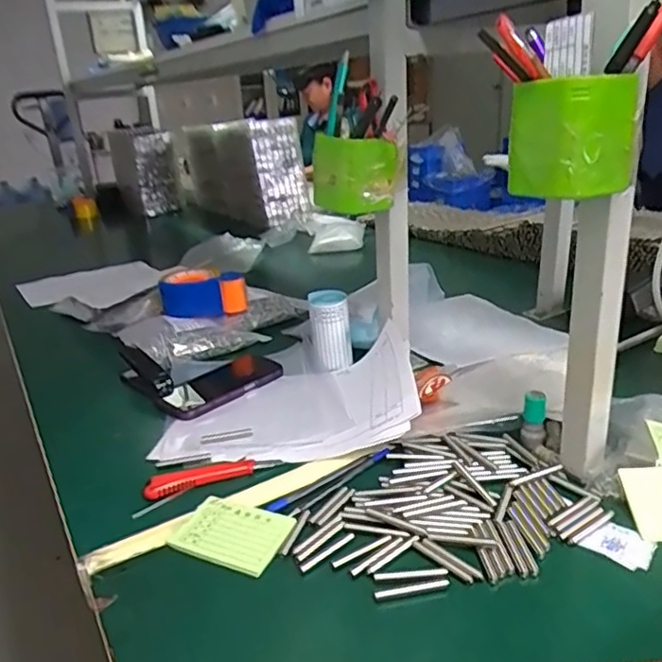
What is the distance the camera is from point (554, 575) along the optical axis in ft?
1.563

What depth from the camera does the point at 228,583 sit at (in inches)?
19.50

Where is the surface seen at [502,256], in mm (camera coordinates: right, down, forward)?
(377, -163, 1326)

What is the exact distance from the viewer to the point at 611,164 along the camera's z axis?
43.4 cm

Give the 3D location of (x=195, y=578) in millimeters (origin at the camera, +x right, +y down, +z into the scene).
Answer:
(-113, 206, 503)

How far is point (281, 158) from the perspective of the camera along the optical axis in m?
1.842

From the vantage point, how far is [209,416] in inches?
30.13

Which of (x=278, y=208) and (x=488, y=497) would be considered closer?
(x=488, y=497)

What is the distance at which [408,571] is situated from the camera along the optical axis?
48.8 centimetres

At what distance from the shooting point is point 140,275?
1423mm

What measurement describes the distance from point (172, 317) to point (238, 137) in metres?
1.092

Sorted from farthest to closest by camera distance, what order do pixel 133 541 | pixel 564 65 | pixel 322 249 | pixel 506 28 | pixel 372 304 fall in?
pixel 322 249 → pixel 372 304 → pixel 133 541 → pixel 564 65 → pixel 506 28

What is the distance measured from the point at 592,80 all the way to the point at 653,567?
0.373m

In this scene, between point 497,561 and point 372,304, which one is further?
point 372,304

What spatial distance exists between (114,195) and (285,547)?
207.3 centimetres

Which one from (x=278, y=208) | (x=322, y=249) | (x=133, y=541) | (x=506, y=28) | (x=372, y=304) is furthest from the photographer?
(x=278, y=208)

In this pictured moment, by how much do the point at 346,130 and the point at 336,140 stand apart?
0.124ft

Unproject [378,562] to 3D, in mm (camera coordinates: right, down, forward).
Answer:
(39, 191, 498)

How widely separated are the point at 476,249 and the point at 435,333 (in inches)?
22.29

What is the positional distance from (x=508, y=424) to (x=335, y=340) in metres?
0.280

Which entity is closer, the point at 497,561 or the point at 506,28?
the point at 506,28

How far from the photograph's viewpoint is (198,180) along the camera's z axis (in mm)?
2276

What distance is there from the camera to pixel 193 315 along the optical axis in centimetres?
100.8
